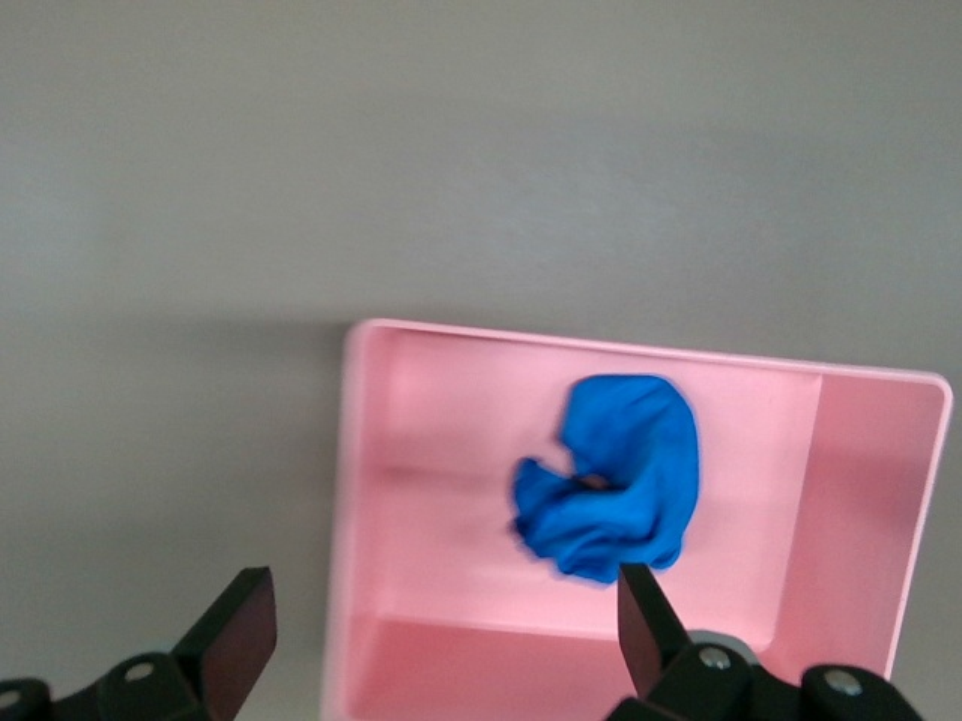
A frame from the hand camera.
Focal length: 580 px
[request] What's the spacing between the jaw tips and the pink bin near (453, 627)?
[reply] around 0.292 m
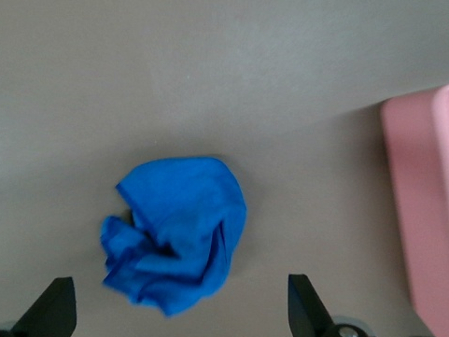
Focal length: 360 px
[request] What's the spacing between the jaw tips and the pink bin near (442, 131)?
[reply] around 0.198 m
